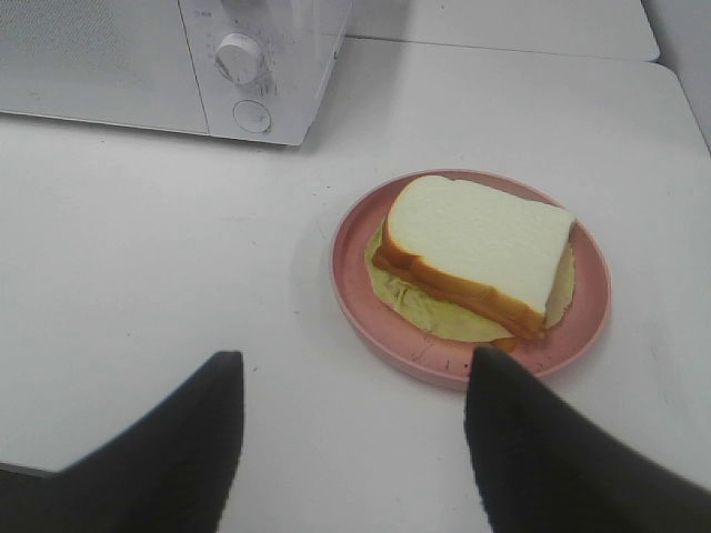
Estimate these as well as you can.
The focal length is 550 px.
Which is the more distant of the plate at (356,279) and the spot at (73,456)?
the plate at (356,279)
depth of the spot at (539,181)
52.5 centimetres
Distance, the spot at (73,456) to the spot at (539,181)?
43.5 centimetres
Range to the spot at (163,72)?
49.4 centimetres
